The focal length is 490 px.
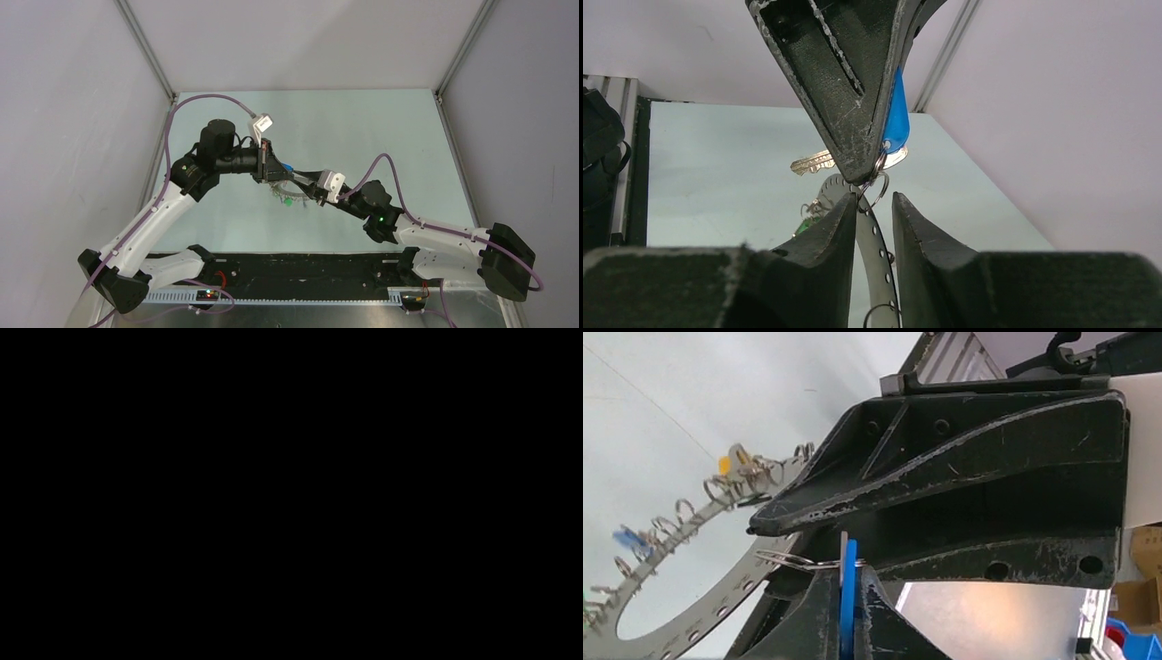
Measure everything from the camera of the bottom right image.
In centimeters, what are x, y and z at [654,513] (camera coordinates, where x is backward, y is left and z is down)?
(-40.3, 18.3, 1.5)

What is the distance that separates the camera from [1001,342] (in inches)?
31.30

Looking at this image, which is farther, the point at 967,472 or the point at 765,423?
the point at 765,423

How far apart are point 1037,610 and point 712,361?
589 millimetres

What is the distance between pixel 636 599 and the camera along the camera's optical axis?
1.241 feet

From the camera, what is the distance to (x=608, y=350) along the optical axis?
406 millimetres

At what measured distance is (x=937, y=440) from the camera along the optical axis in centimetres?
18.9

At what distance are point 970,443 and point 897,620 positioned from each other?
8.2 centimetres

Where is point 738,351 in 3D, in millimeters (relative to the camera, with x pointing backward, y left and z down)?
(-495, 136, -146)

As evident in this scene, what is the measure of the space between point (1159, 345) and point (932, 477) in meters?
0.144

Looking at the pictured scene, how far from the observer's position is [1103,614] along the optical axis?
0.911 meters

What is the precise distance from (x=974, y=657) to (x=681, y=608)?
0.392 meters

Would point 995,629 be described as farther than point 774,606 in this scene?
Yes

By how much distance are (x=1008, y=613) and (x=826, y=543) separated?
0.588 m

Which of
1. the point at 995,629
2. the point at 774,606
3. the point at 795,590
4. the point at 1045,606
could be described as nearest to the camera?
the point at 795,590

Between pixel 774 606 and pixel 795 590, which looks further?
pixel 774 606

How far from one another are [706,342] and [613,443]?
5.62 inches

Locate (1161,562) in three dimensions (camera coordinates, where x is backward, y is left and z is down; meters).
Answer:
(-2.765, -1.606, 0.374)

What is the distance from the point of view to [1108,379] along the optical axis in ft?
0.557

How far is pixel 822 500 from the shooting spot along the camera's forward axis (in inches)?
6.15

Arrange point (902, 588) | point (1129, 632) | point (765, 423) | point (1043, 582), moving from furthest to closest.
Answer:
point (1129, 632), point (902, 588), point (765, 423), point (1043, 582)

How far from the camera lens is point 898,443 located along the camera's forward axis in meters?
0.187

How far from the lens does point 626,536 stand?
0.374 meters
